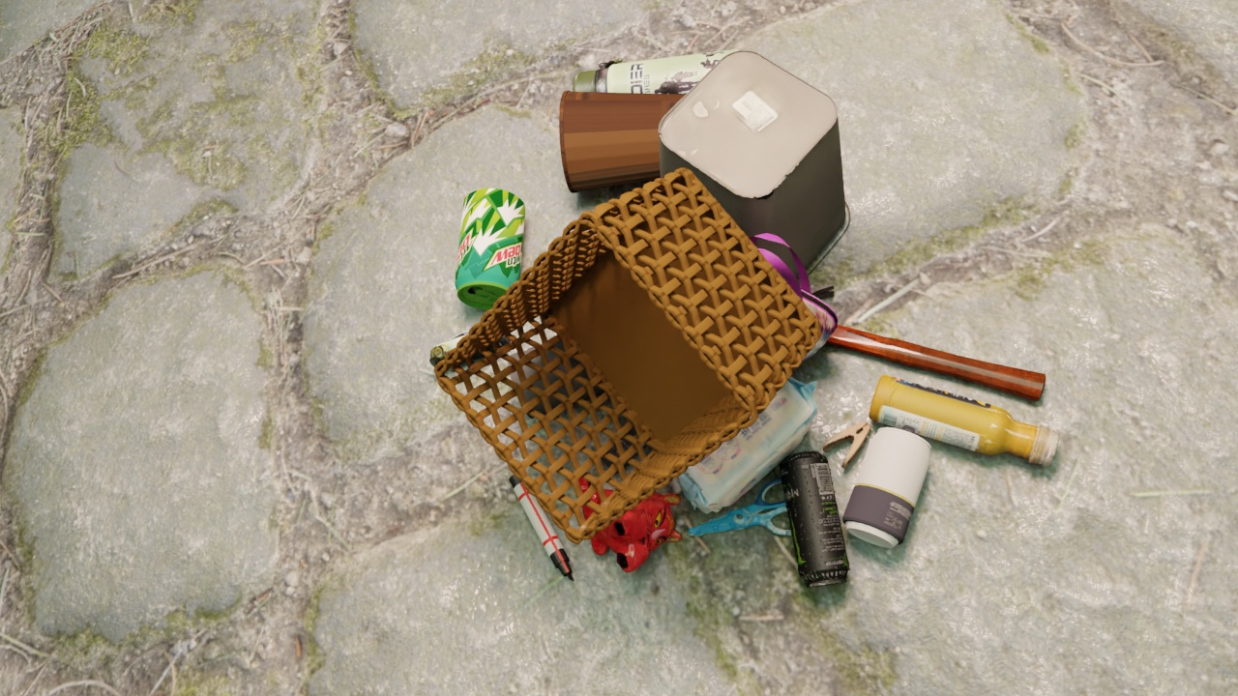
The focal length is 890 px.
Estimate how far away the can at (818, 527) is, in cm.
93.6
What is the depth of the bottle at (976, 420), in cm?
94.7
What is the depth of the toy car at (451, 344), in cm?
113.4
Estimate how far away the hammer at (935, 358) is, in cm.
100.7
